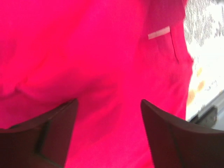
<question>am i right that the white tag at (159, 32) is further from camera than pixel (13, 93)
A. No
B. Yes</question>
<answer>B</answer>
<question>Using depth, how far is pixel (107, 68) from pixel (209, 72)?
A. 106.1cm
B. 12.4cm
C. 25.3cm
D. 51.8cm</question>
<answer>C</answer>
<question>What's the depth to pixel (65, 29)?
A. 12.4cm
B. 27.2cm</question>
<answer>A</answer>
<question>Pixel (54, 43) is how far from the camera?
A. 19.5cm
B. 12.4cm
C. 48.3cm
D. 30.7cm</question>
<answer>B</answer>
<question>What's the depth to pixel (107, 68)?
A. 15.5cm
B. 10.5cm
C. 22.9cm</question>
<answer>A</answer>
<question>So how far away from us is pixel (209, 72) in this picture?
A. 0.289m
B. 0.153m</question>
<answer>A</answer>
